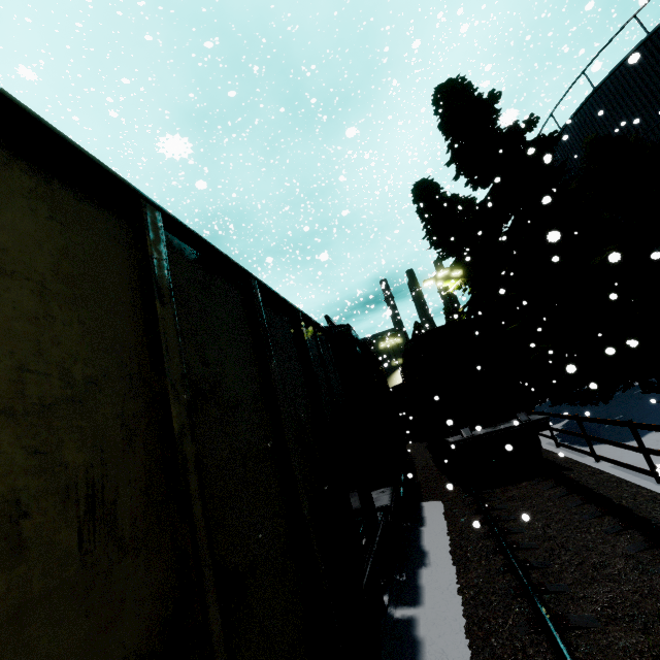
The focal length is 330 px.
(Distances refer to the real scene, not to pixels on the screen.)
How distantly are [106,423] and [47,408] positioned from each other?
209 millimetres

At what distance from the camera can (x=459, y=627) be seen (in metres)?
4.45

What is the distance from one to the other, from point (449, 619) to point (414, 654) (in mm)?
847

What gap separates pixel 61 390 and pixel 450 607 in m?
6.07

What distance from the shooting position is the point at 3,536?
840 millimetres

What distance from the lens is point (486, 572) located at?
17.7ft

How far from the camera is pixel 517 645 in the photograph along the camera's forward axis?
380 cm

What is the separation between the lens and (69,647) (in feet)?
2.93

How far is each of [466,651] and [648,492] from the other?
559 centimetres

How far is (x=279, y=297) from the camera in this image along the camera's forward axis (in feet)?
11.2

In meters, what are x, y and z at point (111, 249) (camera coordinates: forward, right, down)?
(1.52, -1.00, -0.37)

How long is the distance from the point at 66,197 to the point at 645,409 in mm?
15749

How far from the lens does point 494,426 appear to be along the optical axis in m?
10.4

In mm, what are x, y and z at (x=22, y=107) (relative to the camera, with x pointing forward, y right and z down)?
(1198, -1118, -807)

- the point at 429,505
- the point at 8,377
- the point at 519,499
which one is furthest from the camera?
the point at 429,505

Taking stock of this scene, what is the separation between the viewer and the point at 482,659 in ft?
12.6

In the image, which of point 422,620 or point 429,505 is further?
point 429,505

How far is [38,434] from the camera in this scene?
0.99 metres

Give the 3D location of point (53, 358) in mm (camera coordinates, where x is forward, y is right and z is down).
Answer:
(1104, -926, 95)

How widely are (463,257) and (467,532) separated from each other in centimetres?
1734

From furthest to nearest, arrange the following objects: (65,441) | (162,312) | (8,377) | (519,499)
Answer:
(519,499), (162,312), (65,441), (8,377)

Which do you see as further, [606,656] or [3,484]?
[606,656]

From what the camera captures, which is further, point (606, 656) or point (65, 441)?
point (606, 656)
